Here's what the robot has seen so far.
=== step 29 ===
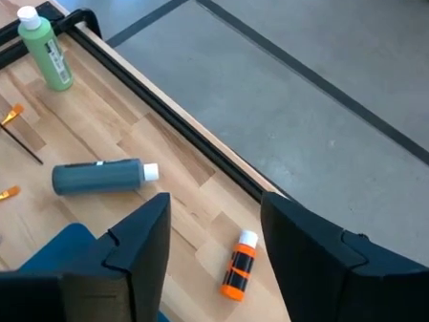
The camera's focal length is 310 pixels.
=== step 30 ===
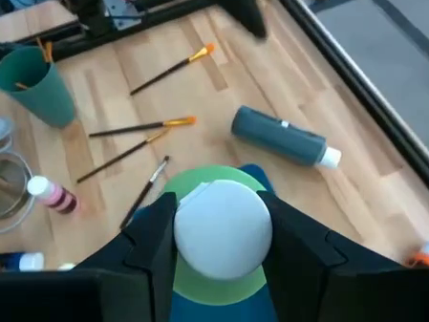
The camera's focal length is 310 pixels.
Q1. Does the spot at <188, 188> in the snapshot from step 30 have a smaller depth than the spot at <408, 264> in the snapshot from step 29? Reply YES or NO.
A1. NO

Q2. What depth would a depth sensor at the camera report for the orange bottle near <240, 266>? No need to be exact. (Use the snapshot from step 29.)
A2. 456 mm

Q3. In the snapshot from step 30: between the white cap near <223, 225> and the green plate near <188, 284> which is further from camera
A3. the green plate

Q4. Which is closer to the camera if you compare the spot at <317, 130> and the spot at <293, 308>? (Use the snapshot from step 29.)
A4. the spot at <293, 308>

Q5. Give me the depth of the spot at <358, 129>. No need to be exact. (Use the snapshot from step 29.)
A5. 1701 mm

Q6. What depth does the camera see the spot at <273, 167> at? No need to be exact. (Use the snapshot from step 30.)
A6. 490 mm

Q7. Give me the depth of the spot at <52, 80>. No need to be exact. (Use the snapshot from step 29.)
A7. 558 mm

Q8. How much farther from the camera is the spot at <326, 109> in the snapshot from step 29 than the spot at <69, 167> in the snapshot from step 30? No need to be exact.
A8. 1239 mm

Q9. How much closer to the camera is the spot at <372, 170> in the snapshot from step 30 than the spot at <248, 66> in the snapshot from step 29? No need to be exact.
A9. 1323 mm

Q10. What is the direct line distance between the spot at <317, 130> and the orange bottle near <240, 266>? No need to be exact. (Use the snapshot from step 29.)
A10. 1350 mm

